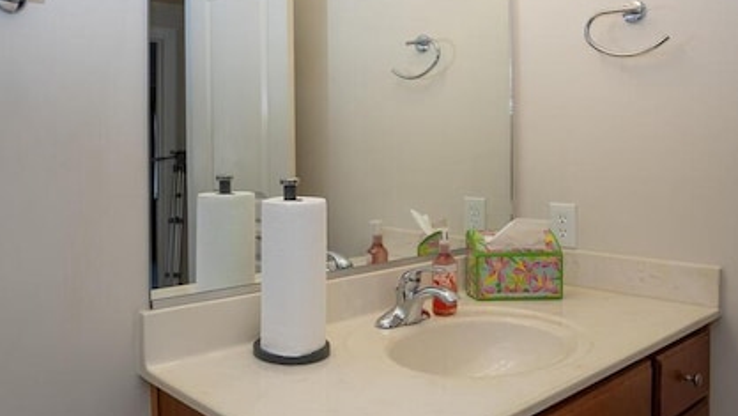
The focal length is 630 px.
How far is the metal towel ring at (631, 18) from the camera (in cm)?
157.7
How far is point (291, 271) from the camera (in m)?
1.098
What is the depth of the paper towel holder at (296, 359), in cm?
111.3
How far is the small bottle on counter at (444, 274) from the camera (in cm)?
147.6
